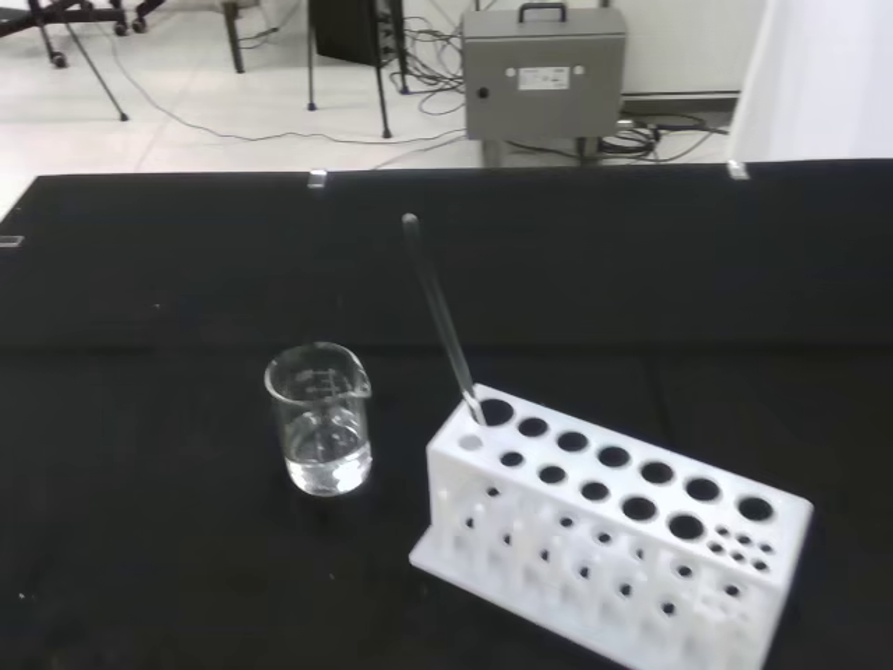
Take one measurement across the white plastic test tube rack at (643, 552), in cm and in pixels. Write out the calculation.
Actual span ≈ 22.6 cm
Edges: (430, 481), (781, 606)
Span in pixels = √((781 − 430)² + (606 − 481)²) = 373 px
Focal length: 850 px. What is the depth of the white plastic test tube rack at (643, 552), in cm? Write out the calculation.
Depth = focal length × actual span ÷ span in pixels = 850 × 22.6 ÷ 373 = 51.5 cm
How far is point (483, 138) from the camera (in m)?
2.50
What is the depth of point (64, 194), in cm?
101.4
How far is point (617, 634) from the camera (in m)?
0.54
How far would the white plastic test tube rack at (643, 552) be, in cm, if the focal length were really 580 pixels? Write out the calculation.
Depth = focal length × actual span ÷ span in pixels = 580 × 22.6 ÷ 373 = 35.1 cm
